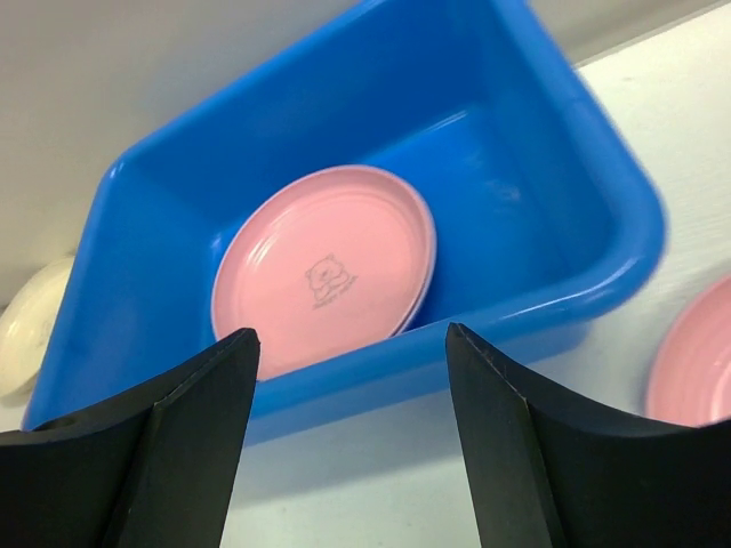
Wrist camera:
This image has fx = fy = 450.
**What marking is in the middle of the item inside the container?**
A small bear-like cartoon drawing

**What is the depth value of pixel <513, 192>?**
35.0 cm

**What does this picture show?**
A black two-fingered gripper is at a blue bin with a pink plate inside, with parts of other round dishes visible on either side.

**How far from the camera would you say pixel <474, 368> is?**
11.0 cm

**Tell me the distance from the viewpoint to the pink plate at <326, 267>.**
38.4 cm

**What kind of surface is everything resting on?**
A plain white surface

